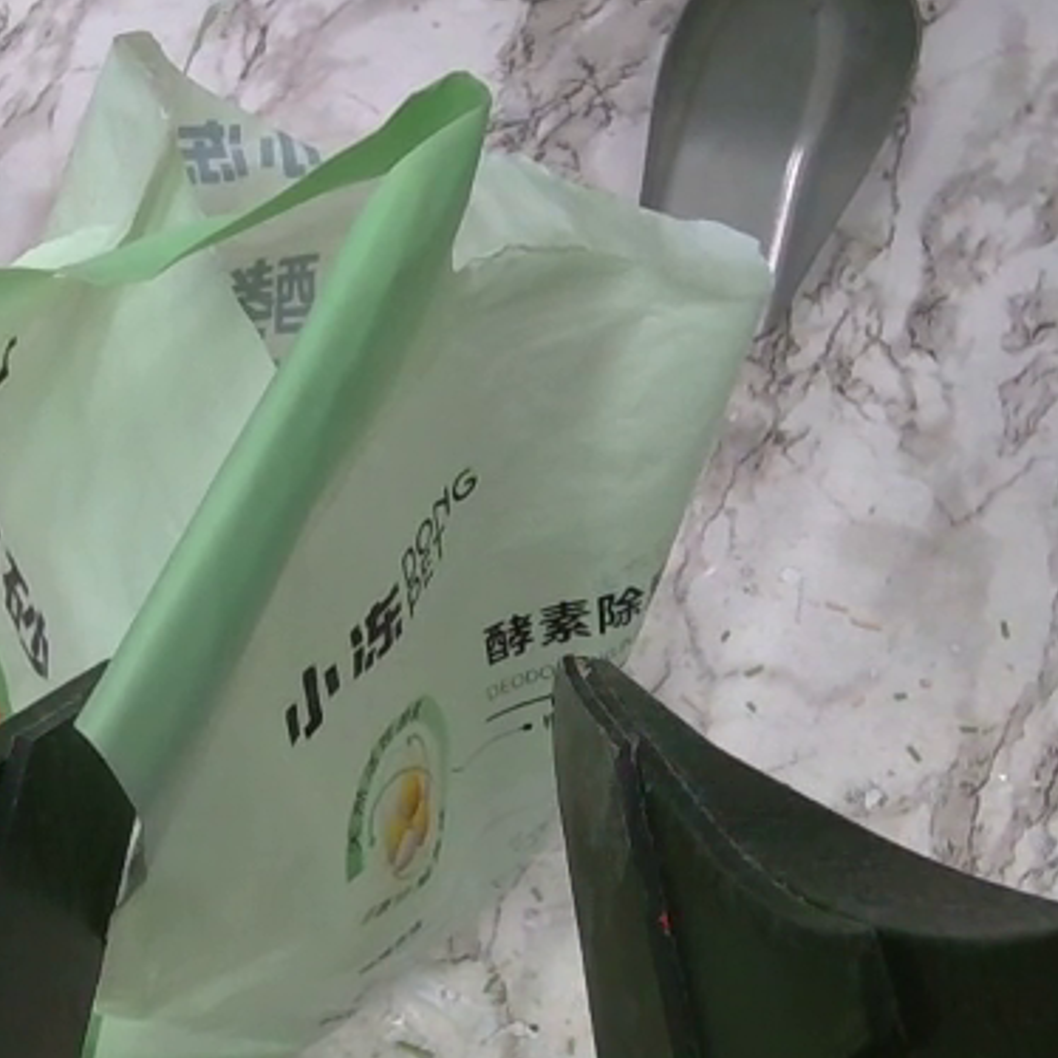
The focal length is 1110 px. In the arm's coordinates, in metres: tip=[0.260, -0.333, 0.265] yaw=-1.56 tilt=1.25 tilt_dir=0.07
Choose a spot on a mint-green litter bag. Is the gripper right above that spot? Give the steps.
Mint-green litter bag: at (343, 434)
Spot straight below the gripper: (445, 790)
Offset right in the picture ≈ 0.003 m
Offset up in the picture ≈ 0.029 m
Picture right, in the arm's axes = (cos(yaw), sin(yaw)) = (cos(-1.56), sin(-1.56)) = (0.011, -1.000)
Picture up, in the arm's axes = (-sin(yaw), cos(yaw)) = (1.000, 0.011)
Move = offset right × picture right + offset up × picture up = 0.003 × (0.011, -1.000) + 0.029 × (1.000, 0.011) = (0.029, -0.003) m
Target = tip + move = (0.260, -0.333) + (0.029, -0.003) = (0.289, -0.336) m
Distance to move = √(0.029² + (-0.003)²) = 0.029 m
Lined up (within 0.02 m)? 0.029 ≥ 0.02, so no
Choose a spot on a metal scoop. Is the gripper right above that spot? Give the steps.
Metal scoop: at (790, 57)
Spot straight below the gripper: (445, 790)
Offset right in the picture ≈ 0.115 m
Offset up in the picture ≈ 0.252 m
Picture right, in the arm's axes = (cos(yaw), sin(yaw)) = (cos(-1.56), sin(-1.56)) = (0.011, -1.000)
Picture up, in the arm's axes = (-sin(yaw), cos(yaw)) = (1.000, 0.011)
Move = offset right × picture right + offset up × picture up = 0.115 × (0.011, -1.000) + 0.252 × (1.000, 0.011) = (0.253, -0.112) m
Target = tip + move = (0.260, -0.333) + (0.253, -0.112) = (0.513, -0.445) m
Distance to move = √(0.253² + (-0.112)²) = 0.277 m
Lined up (within 0.02 m)? 0.277 ≥ 0.02, so no
